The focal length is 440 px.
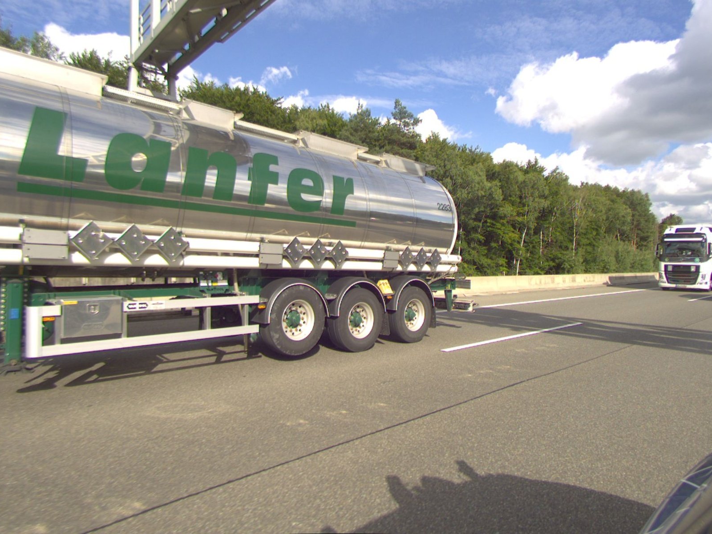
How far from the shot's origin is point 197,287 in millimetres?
7527

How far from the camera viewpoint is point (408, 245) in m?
8.62

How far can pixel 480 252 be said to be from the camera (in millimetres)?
59952

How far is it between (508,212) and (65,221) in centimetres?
5683

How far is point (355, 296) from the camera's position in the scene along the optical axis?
24.2ft

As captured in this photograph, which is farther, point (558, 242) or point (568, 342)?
point (558, 242)

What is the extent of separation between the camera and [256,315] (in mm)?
8101

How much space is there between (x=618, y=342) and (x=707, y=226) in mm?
24615

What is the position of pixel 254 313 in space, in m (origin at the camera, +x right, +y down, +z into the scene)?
(-1.90, 0.83, 8.21)

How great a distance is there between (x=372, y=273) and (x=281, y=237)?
2.36 m

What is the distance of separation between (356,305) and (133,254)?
3.47m

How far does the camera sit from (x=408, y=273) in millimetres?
9481

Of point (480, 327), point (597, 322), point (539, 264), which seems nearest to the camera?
point (480, 327)

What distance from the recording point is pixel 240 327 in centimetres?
830

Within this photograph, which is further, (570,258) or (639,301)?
(570,258)

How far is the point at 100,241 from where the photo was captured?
16.9ft

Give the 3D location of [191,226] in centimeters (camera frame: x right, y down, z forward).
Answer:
(-214, -51, 565)

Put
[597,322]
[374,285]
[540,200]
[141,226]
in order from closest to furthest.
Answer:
[141,226] < [374,285] < [597,322] < [540,200]

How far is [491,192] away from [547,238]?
29.7m

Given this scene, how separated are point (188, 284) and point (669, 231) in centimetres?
3041

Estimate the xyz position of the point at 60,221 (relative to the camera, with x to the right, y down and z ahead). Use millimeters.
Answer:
(-3387, -504, 4939)

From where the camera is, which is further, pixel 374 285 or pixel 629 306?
pixel 629 306

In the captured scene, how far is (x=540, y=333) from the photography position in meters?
9.63
